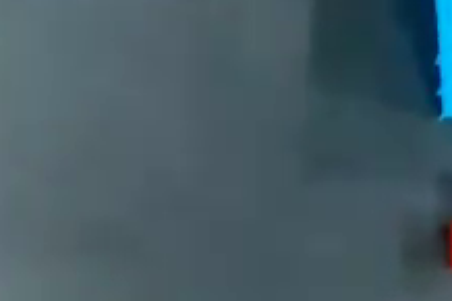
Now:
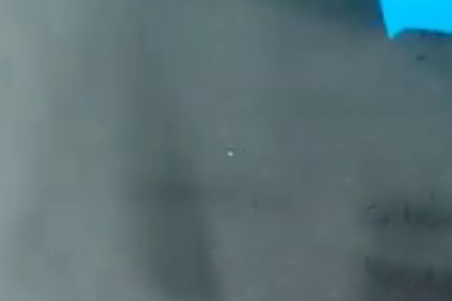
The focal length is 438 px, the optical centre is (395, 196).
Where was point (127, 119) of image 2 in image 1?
[341, 148]
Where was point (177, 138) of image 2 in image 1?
[366, 155]
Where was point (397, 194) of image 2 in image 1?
[450, 171]
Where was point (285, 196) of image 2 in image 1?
[412, 174]
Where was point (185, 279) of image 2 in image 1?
[372, 209]
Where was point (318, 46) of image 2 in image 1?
[417, 123]
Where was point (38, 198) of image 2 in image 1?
[285, 183]
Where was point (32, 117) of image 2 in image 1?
[278, 146]
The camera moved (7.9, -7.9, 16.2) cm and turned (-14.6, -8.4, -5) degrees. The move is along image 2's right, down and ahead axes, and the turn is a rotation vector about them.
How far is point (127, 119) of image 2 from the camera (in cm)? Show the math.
Match in image 1: (341, 148)
Lens distortion: too large to triangulate
Estimated depth ≈ 9.5 cm
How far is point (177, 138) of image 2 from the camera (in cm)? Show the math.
Match in image 1: (366, 155)
Lens distortion: too large to triangulate
Estimated depth ≈ 9.6 cm
